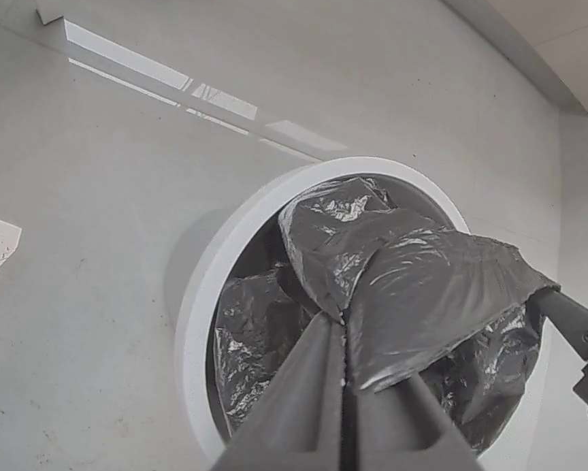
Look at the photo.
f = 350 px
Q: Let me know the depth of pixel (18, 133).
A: 30.8cm
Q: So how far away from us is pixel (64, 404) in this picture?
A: 34.4cm
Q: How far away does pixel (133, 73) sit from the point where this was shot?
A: 35.6cm
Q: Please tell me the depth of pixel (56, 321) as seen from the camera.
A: 33.9cm
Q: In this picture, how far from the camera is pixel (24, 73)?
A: 30.1cm
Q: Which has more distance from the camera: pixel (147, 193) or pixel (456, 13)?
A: pixel (456, 13)
